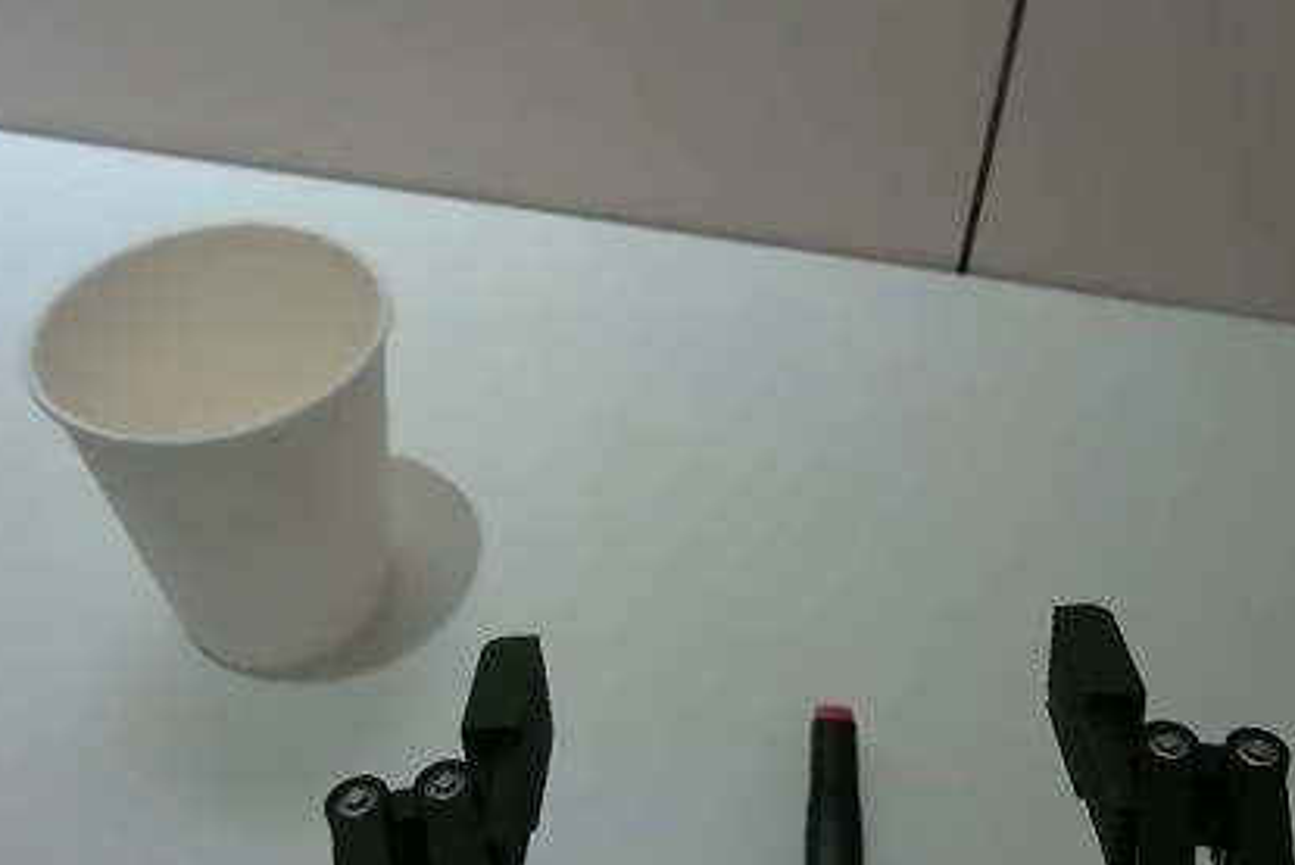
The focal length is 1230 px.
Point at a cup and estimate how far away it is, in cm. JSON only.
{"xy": [210, 376], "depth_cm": 36.3}
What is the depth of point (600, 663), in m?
0.386
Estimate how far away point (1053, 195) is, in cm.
51.5
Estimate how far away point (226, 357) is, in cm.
36.2
